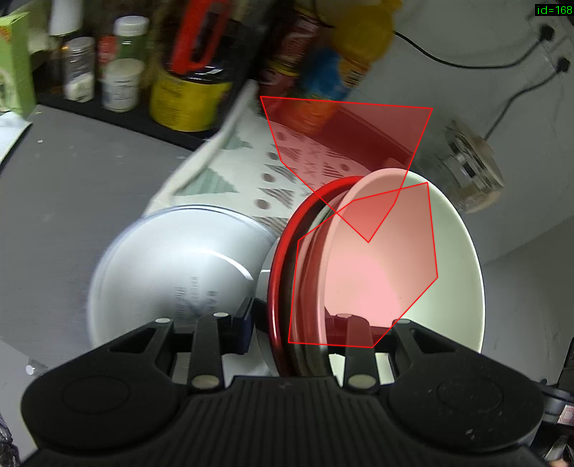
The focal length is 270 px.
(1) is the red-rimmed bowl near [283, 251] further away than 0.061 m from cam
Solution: yep
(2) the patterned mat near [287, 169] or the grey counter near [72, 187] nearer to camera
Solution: The grey counter is nearer the lens.
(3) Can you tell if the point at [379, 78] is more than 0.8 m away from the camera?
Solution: nope
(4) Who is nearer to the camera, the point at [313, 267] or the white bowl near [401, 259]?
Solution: Looks like the point at [313, 267].
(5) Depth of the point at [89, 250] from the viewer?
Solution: Estimated at 0.212 m.
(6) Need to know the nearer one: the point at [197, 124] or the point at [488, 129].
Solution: The point at [197, 124] is in front.
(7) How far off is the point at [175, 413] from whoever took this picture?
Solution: About 0.047 m.
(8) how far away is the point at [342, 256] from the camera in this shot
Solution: Approximately 0.186 m.
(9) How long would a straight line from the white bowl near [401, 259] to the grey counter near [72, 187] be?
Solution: approx 0.336 m
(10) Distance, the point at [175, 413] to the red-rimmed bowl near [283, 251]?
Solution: Looks like 0.084 m.
